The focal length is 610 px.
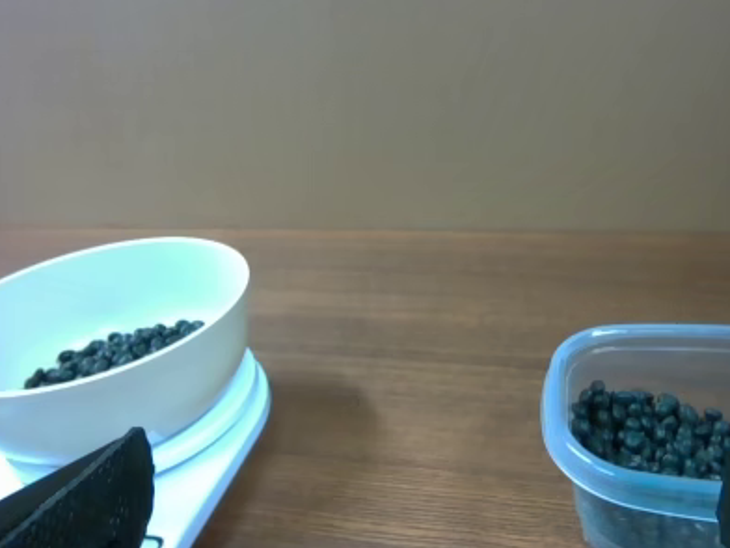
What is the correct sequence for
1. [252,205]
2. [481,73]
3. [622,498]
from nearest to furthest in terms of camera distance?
[622,498], [481,73], [252,205]

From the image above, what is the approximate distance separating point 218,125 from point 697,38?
47.9 cm

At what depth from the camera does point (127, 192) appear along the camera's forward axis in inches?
29.02

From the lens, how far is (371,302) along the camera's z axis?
1.714ft

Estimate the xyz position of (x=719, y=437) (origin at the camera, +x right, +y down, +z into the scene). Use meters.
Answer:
(0.188, 0.087, 0.300)

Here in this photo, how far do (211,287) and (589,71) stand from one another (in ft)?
1.237

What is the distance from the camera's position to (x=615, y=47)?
508mm

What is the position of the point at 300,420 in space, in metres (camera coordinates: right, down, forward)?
(-0.040, 0.094, 0.403)

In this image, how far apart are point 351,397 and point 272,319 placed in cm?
13.5

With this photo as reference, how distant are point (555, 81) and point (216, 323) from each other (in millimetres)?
388

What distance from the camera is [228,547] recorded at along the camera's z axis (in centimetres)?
32.4

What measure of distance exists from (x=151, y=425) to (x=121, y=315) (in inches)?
5.52

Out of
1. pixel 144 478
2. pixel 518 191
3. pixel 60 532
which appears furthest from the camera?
pixel 518 191

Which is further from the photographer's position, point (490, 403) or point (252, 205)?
point (252, 205)

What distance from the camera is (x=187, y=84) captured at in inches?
25.51

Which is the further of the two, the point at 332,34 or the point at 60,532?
the point at 332,34

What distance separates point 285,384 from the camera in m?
0.438

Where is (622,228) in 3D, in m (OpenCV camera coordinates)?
(0.262, -0.046, 0.584)

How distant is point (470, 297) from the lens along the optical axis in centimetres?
51.0

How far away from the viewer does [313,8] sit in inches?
22.51

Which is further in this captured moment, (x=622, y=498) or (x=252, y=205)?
(x=252, y=205)

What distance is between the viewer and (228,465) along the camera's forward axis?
34.9 cm

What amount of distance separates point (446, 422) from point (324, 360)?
0.380 ft
